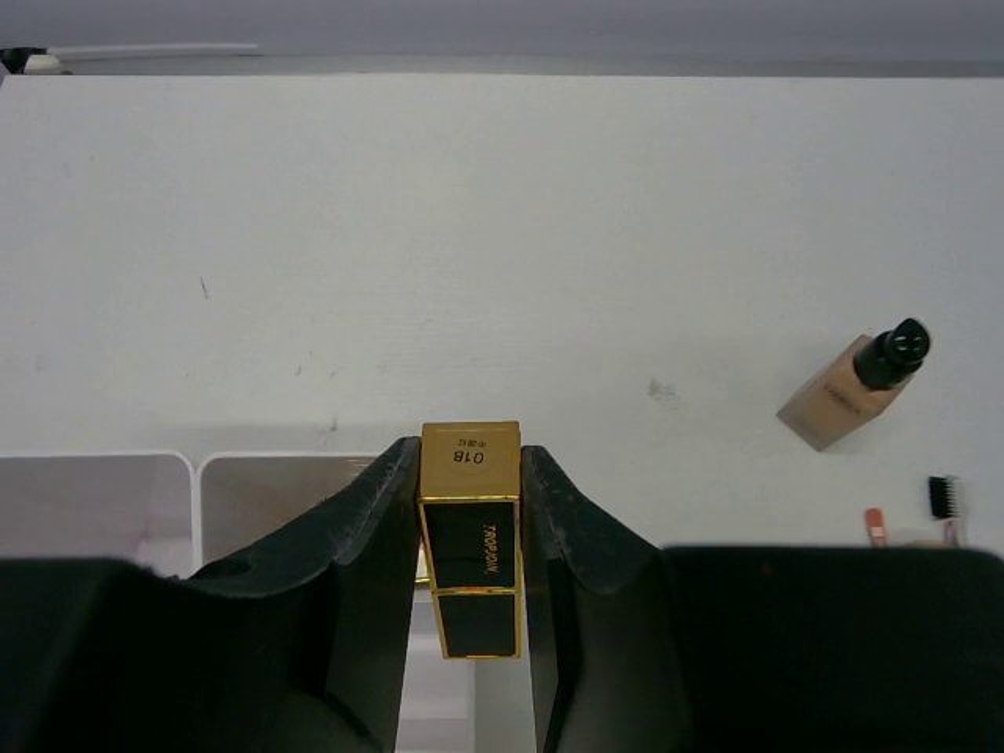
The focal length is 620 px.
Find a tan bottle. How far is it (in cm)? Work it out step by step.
Pixel: (858, 385)
Endpoints: (838, 358), (884, 410)
Span in the image = √((884 − 838)² + (410 − 358)²) = 69 px
True span ≈ 3.2 cm
Depth = focal length × true span / span in the image = 620 × 3.2 / 69 = 28.8 cm
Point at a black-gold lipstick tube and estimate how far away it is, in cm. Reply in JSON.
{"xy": [468, 479], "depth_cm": 12.6}
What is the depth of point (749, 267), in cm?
39.1
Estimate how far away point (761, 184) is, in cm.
41.7
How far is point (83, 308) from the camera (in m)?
0.39
